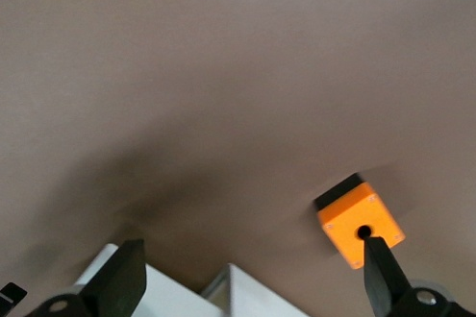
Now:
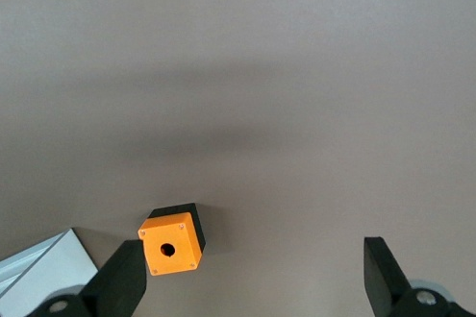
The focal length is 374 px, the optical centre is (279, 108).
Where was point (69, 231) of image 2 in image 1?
[231, 265]
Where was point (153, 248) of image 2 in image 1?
[346, 238]
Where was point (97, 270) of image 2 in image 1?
[276, 295]
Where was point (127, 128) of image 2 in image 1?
[251, 120]
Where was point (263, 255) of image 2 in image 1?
[450, 195]
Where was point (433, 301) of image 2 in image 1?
on the gripper
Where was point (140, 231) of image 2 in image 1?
[327, 226]
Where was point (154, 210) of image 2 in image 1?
[316, 201]
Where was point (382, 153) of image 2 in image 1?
out of view
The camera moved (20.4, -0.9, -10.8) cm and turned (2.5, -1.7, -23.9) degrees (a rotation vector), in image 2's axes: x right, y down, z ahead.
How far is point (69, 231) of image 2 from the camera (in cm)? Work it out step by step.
In image 1: (231, 265)
Lens distortion: small
Corrected for the turn = (231, 265) rotated by (-2.5, 1.7, 23.9) degrees = (178, 252)
Shift in x = 178 - 69 = 109 px
Pixels from centre = 178 - 279 = -101 px
Depth = (focal length * move right - pixels from centre * move ahead) / shift = (374 * 20.4 - (-101) * (-10.8)) / 109 = (7629.6 - 1090.8) / 109 = 6538.8 / 109 = 60.0 cm
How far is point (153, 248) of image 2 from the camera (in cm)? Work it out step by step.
In image 1: (346, 238)
Lens distortion: small
Corrected for the turn = (346, 238) rotated by (-2.5, 1.7, 23.9) degrees = (295, 275)
Shift in x = 295 - 153 = 142 px
Pixels from centre = 295 - 279 = 16 px
Depth = (focal length * move right - pixels from centre * move ahead) / shift = (374 * 20.4 - 16 * (-10.8)) / 142 = (7629.6 - (-172.8)) / 142 = 7802.4 / 142 = 54.9 cm
